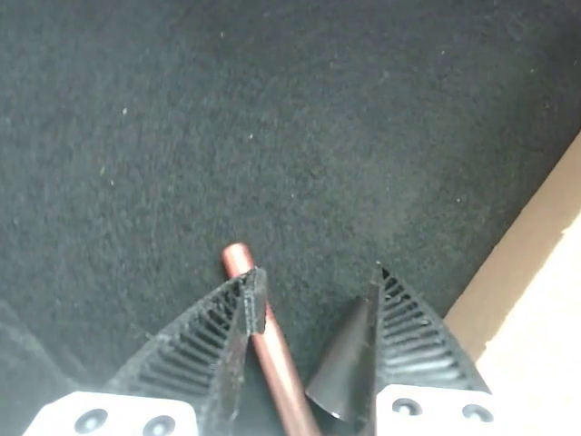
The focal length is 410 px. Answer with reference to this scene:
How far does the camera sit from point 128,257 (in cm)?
16.0

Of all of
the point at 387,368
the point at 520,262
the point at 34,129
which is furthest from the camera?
the point at 34,129

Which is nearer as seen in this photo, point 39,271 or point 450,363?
point 450,363

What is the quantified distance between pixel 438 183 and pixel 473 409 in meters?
0.099

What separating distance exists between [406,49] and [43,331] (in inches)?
7.15

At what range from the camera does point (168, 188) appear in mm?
165

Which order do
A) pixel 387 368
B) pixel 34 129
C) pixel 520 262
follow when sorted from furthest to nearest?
pixel 34 129 > pixel 520 262 > pixel 387 368

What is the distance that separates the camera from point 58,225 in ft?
0.536

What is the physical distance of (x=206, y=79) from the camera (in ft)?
0.567

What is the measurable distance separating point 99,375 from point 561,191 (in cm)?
18.1

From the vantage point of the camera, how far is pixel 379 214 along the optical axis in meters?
0.159

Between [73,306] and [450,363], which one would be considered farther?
[73,306]

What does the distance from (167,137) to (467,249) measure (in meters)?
0.125

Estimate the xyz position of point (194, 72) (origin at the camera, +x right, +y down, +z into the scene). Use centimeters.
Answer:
(-3.8, -5.9, 17.4)

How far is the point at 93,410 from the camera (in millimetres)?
74

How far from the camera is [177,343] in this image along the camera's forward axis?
0.094 metres

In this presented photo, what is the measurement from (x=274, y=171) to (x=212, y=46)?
0.201 feet

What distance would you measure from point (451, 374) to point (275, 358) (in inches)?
2.65

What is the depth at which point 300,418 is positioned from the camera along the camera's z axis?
0.450ft

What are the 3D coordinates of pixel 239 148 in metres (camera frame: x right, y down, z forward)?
(-0.019, -0.026, 0.167)

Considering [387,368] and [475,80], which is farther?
[475,80]

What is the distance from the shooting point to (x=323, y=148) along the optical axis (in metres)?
0.165

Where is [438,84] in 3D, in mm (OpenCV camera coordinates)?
(62, -52, 169)
